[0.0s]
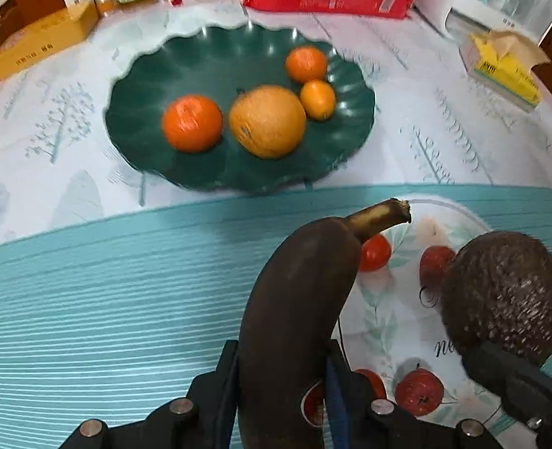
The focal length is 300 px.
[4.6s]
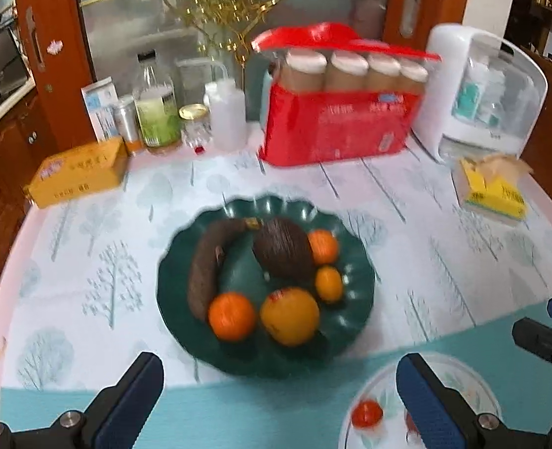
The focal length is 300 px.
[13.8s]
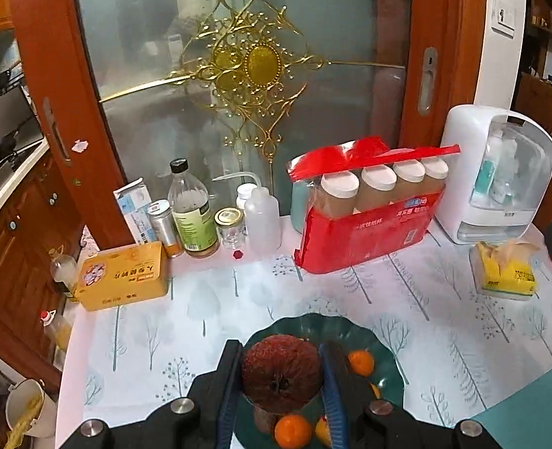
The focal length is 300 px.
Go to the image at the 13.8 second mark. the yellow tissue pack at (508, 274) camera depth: 437 mm
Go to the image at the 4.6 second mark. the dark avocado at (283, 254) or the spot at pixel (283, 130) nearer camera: the dark avocado at (283, 254)
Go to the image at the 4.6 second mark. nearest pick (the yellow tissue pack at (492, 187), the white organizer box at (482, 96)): the yellow tissue pack
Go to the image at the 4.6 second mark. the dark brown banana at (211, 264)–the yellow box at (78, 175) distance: 310 mm
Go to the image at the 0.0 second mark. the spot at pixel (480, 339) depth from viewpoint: 87 mm
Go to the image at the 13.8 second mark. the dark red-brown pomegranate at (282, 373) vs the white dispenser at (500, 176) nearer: the dark red-brown pomegranate
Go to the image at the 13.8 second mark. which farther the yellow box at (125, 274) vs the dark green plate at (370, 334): the yellow box
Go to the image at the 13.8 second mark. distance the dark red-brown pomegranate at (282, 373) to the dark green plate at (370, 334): 353 mm
